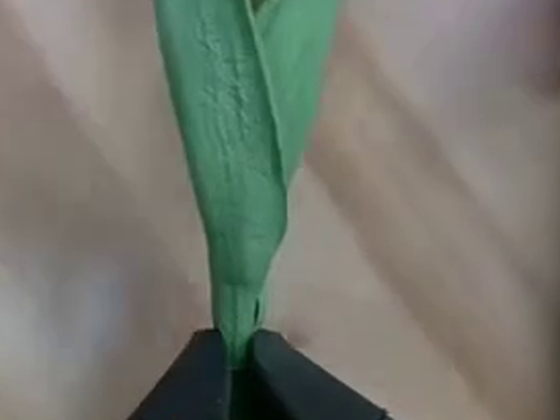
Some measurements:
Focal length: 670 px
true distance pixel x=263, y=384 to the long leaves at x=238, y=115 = 4.8 cm
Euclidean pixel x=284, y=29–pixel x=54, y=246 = 6.0 cm
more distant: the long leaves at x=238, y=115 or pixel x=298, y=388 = the long leaves at x=238, y=115
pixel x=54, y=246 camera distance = 12.5 cm
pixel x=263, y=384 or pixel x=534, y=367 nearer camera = pixel x=263, y=384
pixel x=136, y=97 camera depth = 13.3 cm
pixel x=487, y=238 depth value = 13.9 cm
